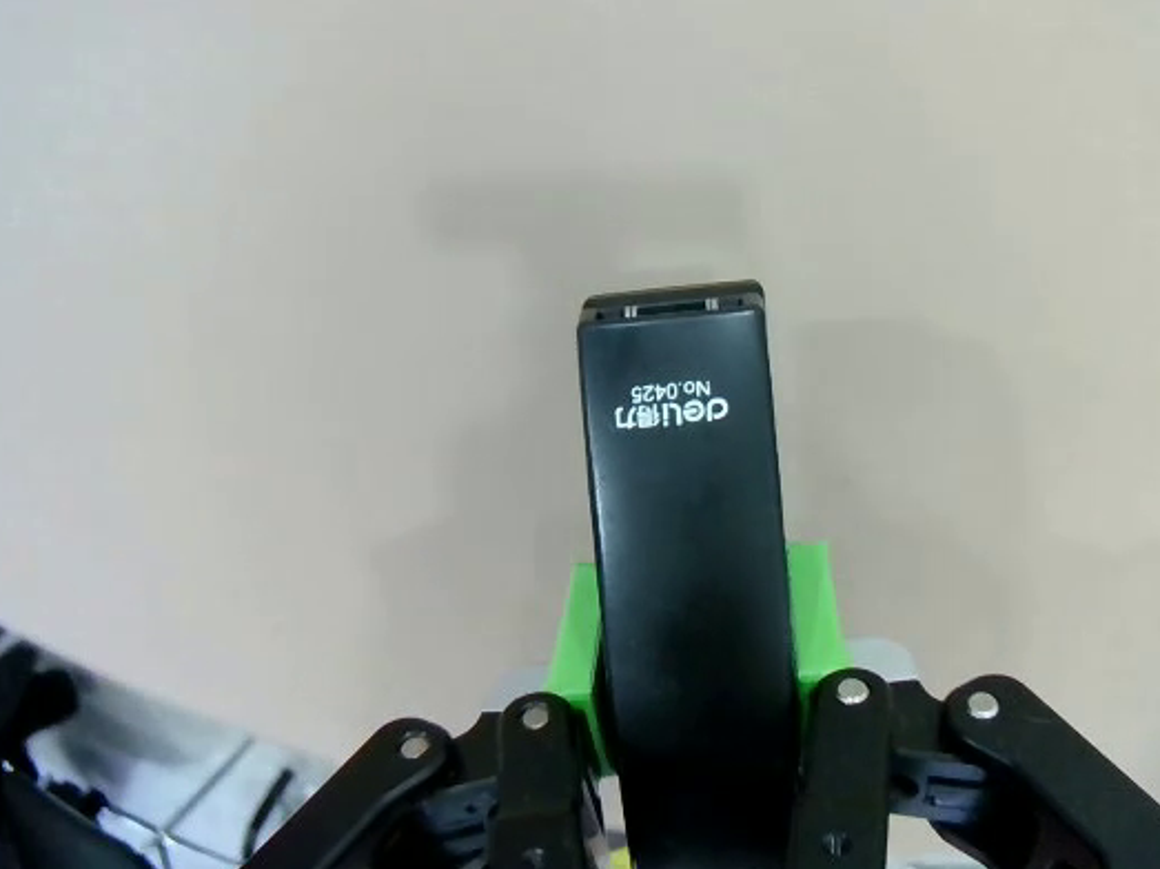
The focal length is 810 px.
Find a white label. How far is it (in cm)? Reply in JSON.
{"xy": [677, 402], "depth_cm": 11.3}
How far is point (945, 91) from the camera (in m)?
0.188
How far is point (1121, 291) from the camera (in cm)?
20.0
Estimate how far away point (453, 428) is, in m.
0.214
